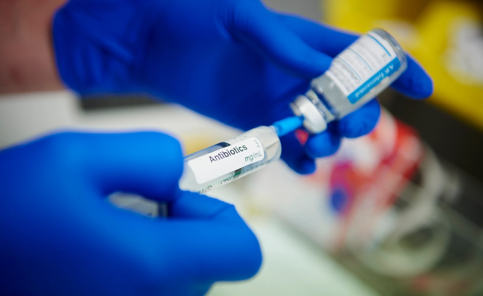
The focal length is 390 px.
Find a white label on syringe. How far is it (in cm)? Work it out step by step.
Position in the image: (226, 160)
Endpoints: (192, 172), (262, 147)
Apparent span = √((262 − 192)² + (172 − 147)²) = 74 px
Physical span ≈ 2.9 cm
Depth = focal length × physical span ÷ apparent span = 390 × 2.9 ÷ 74 = 15.3 cm
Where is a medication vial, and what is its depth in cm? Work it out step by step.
Position in the image: (351, 79)
Endpoints: (303, 120), (397, 43)
Apparent span = √((397 − 303)² + (120 − 43)²) = 122 px
Physical span ≈ 5.6 cm
Depth = focal length × physical span ÷ apparent span = 390 × 5.6 ÷ 122 = 17.9 cm
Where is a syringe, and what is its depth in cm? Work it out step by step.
Position in the image: (235, 157)
Endpoints: (179, 184), (303, 120)
Apparent span = √((303 − 179)² + (184 − 120)²) = 140 px
Physical span ≈ 5.7 cm
Depth = focal length × physical span ÷ apparent span = 390 × 5.7 ÷ 140 = 15.9 cm
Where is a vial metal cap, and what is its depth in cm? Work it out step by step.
Position in the image: (309, 114)
Endpoints: (295, 98), (323, 131)
Apparent span = √((323 − 295)² + (131 − 98)²) = 43 px
Physical span ≈ 2.0 cm
Depth = focal length × physical span ÷ apparent span = 390 × 2.0 ÷ 43 = 18.1 cm
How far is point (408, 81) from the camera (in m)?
0.194
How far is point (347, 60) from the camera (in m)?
0.177
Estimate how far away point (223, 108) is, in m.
0.232
